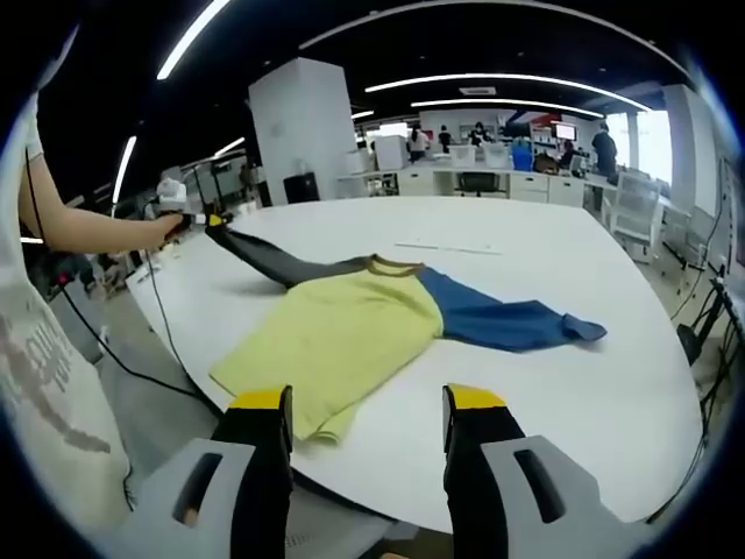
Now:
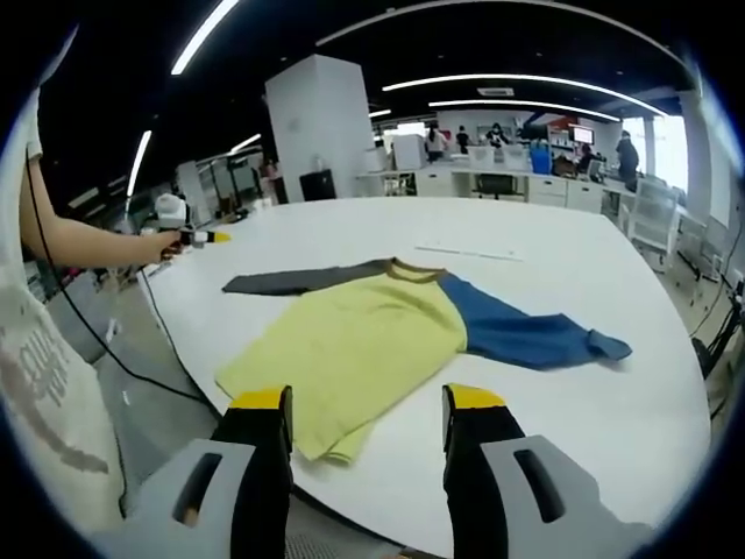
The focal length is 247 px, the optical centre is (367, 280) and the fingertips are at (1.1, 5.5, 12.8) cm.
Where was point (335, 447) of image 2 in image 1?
[323, 426]
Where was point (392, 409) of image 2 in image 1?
[376, 391]
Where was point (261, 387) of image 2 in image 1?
[259, 385]
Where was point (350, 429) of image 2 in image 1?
[337, 409]
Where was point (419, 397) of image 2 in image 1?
[401, 380]
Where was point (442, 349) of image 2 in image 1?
[421, 336]
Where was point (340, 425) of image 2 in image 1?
[328, 407]
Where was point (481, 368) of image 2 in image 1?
[459, 353]
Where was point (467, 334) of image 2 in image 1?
[443, 321]
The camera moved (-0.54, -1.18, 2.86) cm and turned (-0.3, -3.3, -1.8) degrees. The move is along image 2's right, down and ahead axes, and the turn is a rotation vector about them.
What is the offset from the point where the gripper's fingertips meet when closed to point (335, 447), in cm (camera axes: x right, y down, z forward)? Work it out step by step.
Same point in image 1: (323, 426)
Lens distortion: too large to triangulate
Estimated depth ≈ 21.3 cm
Right of the camera ≈ -3.3 cm
Down from the camera ≈ 17.3 cm
Offset = (right, down, depth) − fingertips = (-3.3, 17.3, 21.3) − (1.1, 5.5, 12.8) = (-4.4, 11.8, 8.5) cm
Between the fingers? no
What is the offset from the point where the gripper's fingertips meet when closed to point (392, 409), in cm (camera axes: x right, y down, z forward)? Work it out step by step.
Same point in image 1: (376, 391)
Lens distortion: too large to triangulate
Estimated depth ≈ 25.8 cm
Right of the camera ≈ 3.0 cm
Down from the camera ≈ 15.0 cm
Offset = (right, down, depth) − fingertips = (3.0, 15.0, 25.8) − (1.1, 5.5, 12.8) = (1.9, 9.5, 13.0) cm
Between the fingers? no
